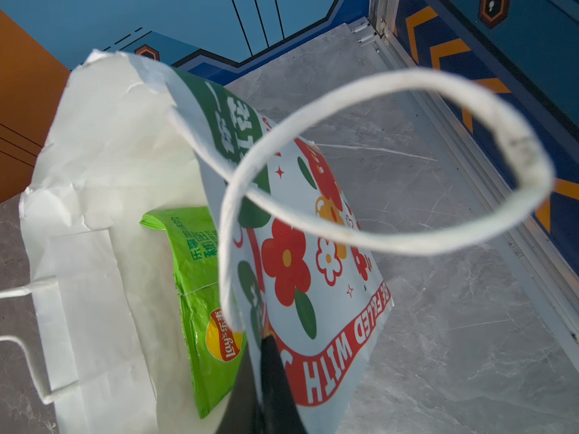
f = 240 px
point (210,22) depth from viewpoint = 42.5cm
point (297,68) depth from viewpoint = 49.0cm
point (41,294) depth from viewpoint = 14.7cm
